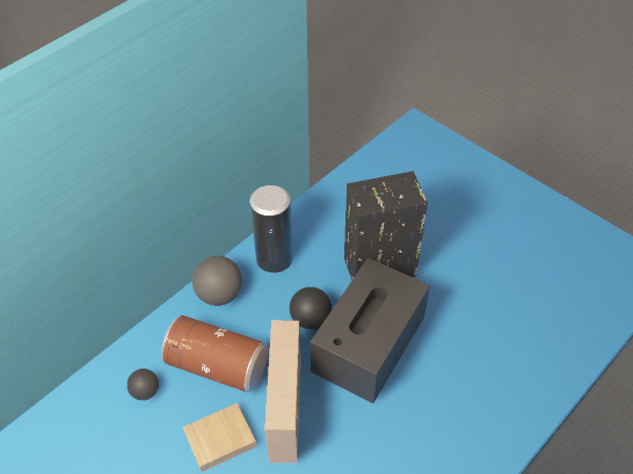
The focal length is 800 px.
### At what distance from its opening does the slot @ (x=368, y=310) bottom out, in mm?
25

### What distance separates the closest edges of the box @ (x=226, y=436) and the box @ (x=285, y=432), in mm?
16

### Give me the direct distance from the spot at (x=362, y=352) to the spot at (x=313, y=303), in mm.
108

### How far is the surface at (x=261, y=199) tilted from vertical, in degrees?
89

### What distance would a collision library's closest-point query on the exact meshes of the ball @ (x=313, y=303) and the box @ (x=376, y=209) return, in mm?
51

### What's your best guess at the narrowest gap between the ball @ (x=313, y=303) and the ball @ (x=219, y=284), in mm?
71

